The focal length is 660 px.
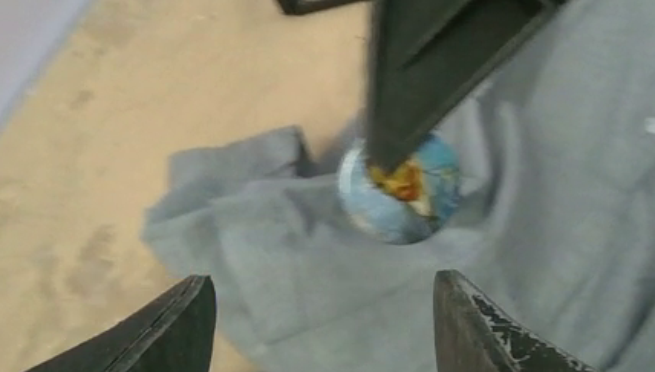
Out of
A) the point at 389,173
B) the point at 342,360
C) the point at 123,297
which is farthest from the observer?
the point at 123,297

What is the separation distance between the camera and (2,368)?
507mm

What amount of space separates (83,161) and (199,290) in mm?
491

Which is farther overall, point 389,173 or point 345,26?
point 345,26

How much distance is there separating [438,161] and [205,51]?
0.410 metres

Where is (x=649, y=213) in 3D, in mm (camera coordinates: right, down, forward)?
(198, 17, 394)

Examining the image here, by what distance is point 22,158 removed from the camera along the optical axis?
0.611 meters

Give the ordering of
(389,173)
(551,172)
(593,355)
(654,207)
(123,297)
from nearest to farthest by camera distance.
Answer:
(389,173), (593,355), (654,207), (551,172), (123,297)

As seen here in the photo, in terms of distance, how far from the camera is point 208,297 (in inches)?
5.42

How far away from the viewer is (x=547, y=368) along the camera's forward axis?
91 mm

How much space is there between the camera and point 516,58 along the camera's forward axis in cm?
45.7

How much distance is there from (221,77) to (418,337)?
0.335m

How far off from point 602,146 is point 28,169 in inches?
19.07

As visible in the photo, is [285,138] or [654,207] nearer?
[654,207]

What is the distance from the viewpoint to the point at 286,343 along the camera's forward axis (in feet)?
1.089

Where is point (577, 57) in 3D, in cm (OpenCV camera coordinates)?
(18.2, -9.3, 46.7)

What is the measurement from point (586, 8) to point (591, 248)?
19.9 cm

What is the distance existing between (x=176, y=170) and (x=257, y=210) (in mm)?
100

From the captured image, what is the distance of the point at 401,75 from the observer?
8.79 inches

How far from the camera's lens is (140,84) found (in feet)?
1.994

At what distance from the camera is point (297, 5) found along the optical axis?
58.0 cm

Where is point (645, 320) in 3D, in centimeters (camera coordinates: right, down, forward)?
(18.0, 7.6, 36.3)

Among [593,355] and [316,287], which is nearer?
[316,287]
